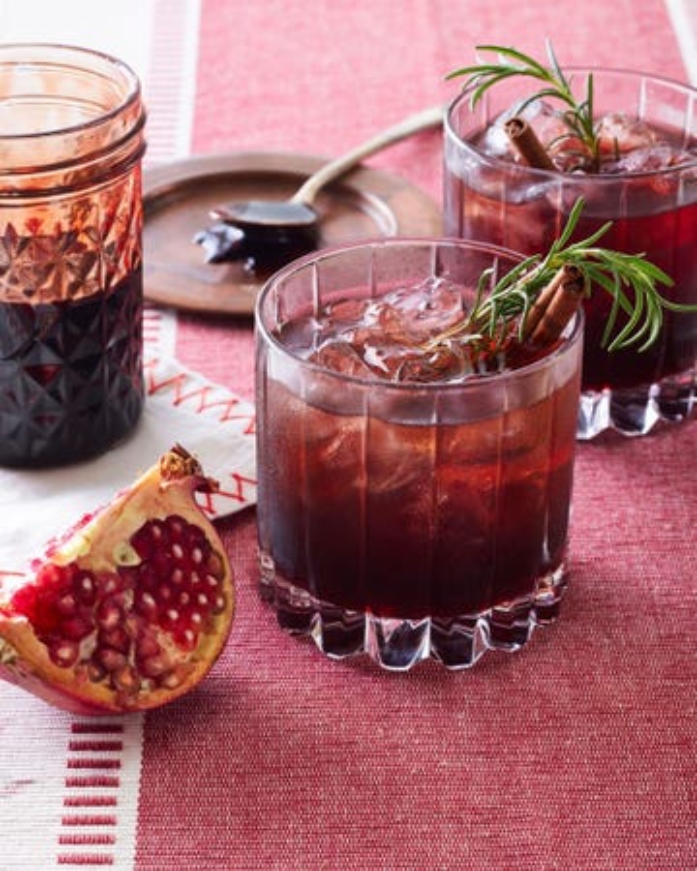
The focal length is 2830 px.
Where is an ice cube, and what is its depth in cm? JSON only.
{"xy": [341, 359], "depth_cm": 77.4}
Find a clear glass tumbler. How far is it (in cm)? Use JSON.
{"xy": [407, 475], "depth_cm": 76.3}
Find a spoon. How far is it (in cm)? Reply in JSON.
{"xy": [295, 213], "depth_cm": 98.5}
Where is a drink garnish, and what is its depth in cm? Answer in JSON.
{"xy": [546, 90], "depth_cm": 91.0}
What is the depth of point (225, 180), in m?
1.02
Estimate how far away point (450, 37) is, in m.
1.15
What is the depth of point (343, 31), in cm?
115.7
